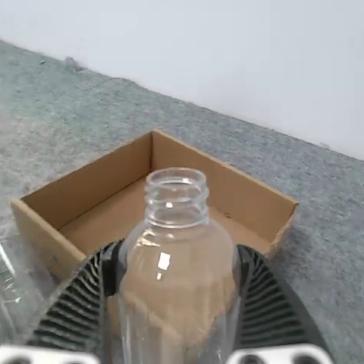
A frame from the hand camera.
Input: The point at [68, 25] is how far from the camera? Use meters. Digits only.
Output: 0.569
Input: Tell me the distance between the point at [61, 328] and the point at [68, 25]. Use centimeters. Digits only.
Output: 58.7
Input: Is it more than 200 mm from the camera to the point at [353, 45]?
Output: Yes
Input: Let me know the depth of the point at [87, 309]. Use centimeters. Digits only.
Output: 9.4
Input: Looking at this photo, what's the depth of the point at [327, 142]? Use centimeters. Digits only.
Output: 46.0
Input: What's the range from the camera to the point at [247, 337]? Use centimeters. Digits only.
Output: 8.4
